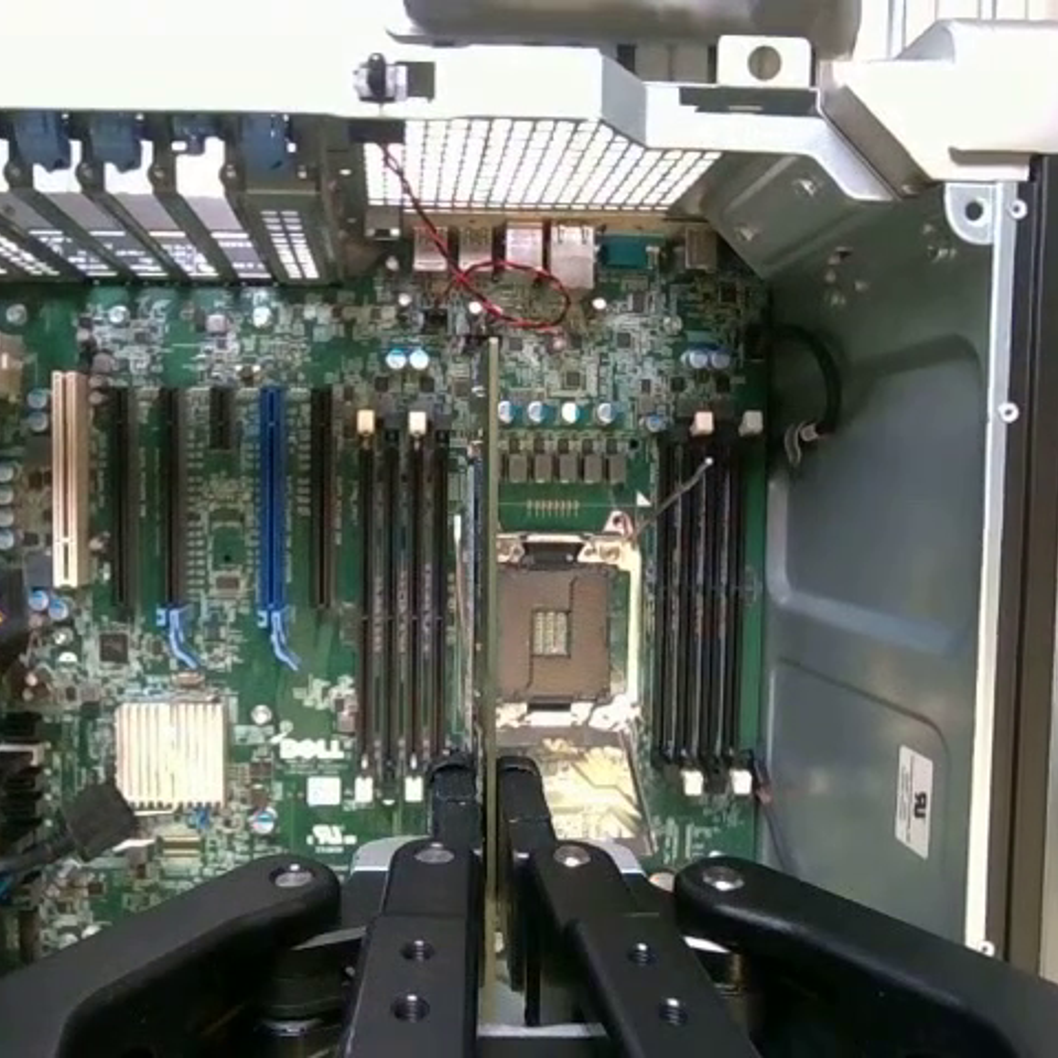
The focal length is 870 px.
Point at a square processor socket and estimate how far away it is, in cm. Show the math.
Pixel: (556, 662)
Endpoints: (555, 569), (555, 704)
Size in the image = 704 - 569 = 135 px
Physical size ≈ 5.6 cm
Distance from the camera = focal length · physical size / size in the image = 870 · 5.6 / 135 = 36.1 cm
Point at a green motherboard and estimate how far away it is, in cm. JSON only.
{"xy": [252, 655], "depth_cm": 36.2}
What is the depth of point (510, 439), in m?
0.360
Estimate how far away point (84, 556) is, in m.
0.350
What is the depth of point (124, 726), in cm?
35.1
